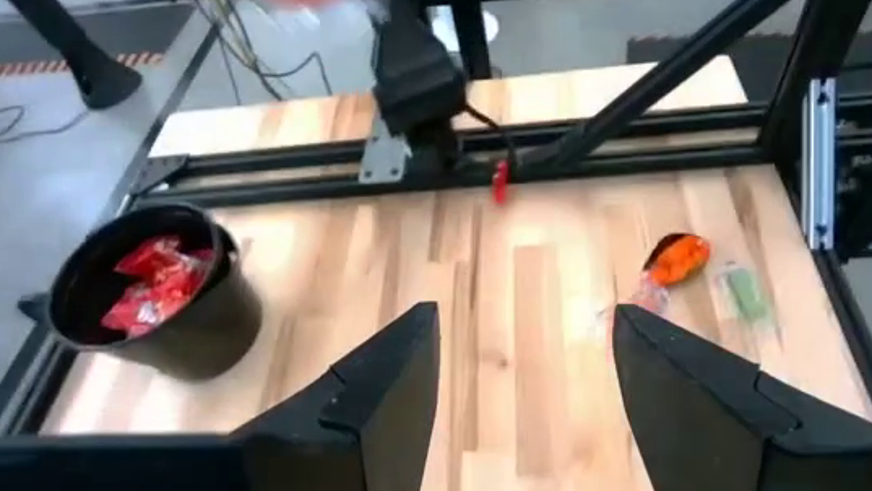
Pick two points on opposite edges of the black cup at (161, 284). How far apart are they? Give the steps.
True span: about 14.3 cm
Opposite edges: (140, 362), (184, 205)
Span in pixels = sqrt((184 - 140)^2 + (362 - 205)^2) = 163 px
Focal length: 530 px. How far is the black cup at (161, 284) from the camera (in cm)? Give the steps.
Distance from the camera = focal length * true span / span in pixels = 530 * 14.3 / 163 = 46.5 cm
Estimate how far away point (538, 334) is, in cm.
47.5
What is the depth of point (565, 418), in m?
0.428
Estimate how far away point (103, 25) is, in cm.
276.9
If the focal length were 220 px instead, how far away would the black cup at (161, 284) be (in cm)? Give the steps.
Distance from the camera = focal length * true span / span in pixels = 220 * 14.3 / 163 = 19.3 cm
